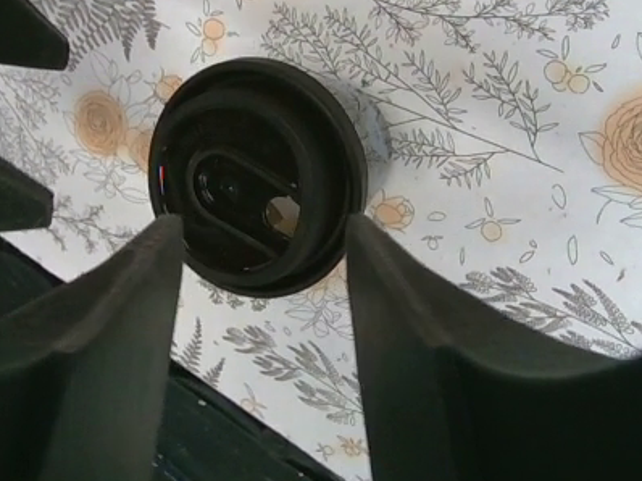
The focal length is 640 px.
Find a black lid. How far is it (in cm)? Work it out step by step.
Position in the image: (258, 163)
Edge pixels: (196, 76), (322, 277)
Span in the image = √((322 − 196)² + (277 − 76)²) = 237 px
Real span ≈ 8.6 cm
Depth = focal length × real span / span in the image = 640 × 8.6 / 237 = 23.2 cm
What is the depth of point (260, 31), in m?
0.328
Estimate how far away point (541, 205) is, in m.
0.282
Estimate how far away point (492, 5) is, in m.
0.277
